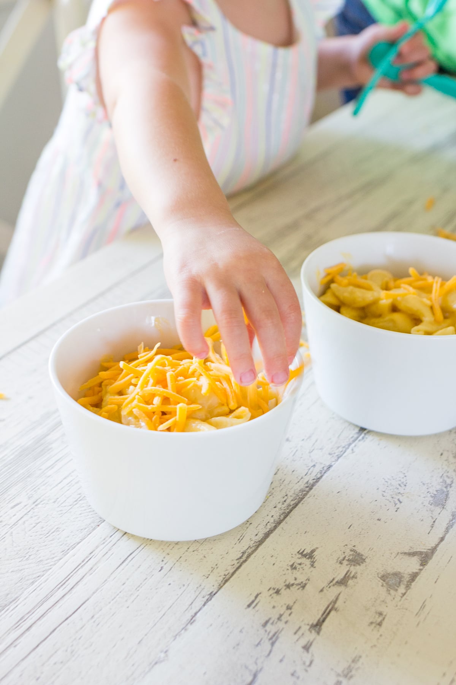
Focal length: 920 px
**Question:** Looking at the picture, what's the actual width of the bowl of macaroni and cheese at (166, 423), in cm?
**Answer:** It measures about 11.3 centimeters.

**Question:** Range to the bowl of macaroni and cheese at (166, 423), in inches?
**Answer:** It's roughly 15.4 inches from the lens.

